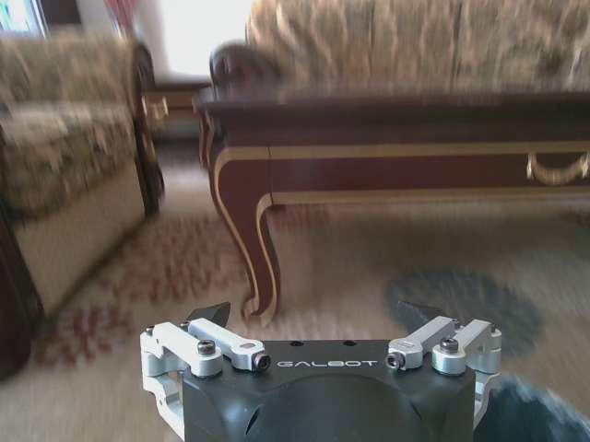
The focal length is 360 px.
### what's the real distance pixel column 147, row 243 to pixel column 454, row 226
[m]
1.09m

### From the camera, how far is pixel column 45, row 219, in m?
0.77m

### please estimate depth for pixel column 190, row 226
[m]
1.37m

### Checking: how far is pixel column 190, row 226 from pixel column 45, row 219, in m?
0.61m

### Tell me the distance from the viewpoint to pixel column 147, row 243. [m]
1.24m

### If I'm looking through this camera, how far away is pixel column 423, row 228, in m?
1.30m

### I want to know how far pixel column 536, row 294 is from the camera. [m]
0.92m

